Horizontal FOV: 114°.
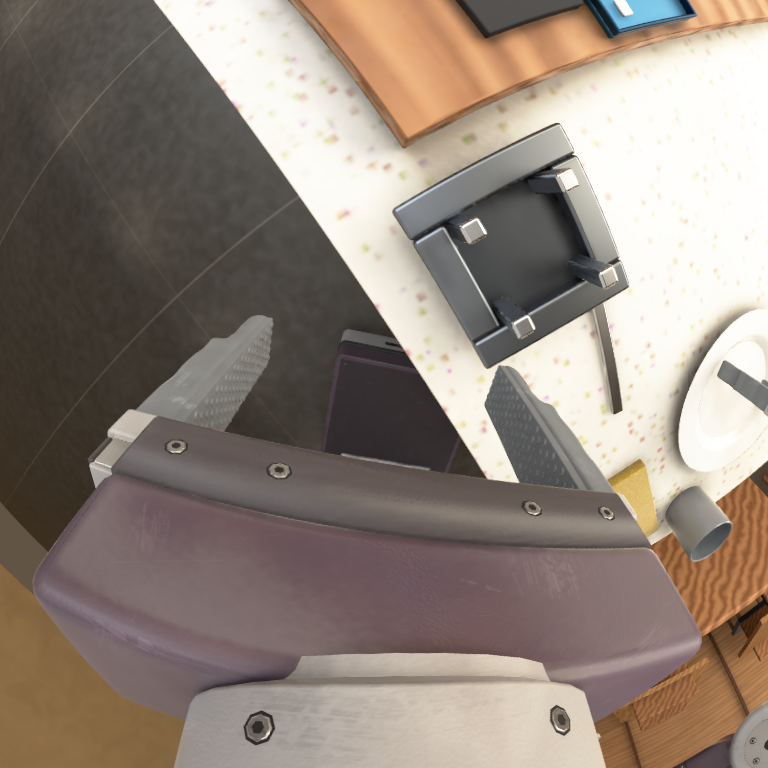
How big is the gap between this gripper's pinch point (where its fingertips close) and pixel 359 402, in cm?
86.0

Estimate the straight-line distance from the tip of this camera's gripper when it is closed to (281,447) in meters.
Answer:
0.116

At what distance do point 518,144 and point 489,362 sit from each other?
185 millimetres

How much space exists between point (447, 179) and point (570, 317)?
0.517 ft

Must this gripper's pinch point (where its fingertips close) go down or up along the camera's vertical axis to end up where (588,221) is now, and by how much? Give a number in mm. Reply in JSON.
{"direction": "up", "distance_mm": 125}

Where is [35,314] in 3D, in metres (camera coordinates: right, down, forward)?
(-1.460, -0.291, 1.136)

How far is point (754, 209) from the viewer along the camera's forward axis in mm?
289

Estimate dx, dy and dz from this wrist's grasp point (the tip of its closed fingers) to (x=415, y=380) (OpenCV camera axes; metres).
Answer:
(0.083, 0.001, 0.827)

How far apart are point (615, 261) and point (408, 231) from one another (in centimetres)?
18.6

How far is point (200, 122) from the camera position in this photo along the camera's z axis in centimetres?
89.4

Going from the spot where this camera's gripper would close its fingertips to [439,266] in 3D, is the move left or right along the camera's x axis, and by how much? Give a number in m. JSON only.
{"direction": "right", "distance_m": 0.044}

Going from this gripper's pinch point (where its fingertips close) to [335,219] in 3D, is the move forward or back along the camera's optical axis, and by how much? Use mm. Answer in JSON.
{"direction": "forward", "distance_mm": 137}

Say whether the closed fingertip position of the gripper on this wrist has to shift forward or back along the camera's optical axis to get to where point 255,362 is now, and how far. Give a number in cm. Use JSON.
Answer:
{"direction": "back", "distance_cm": 3.0}

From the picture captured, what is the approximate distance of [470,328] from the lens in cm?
31.4

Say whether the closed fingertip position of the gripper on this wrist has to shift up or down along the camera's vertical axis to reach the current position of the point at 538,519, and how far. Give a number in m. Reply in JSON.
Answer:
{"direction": "down", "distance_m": 0.037}

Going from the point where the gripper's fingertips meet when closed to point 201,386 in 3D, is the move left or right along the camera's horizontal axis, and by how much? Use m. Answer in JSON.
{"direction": "left", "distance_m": 0.054}

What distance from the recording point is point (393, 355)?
1.051 m

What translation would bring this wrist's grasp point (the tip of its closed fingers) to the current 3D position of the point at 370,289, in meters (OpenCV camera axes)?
(-0.012, -0.078, 0.166)

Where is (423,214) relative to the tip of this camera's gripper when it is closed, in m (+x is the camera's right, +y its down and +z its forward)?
(0.030, -0.118, 0.087)

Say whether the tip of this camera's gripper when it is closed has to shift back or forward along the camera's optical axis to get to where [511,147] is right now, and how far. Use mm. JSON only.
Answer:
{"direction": "forward", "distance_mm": 62}
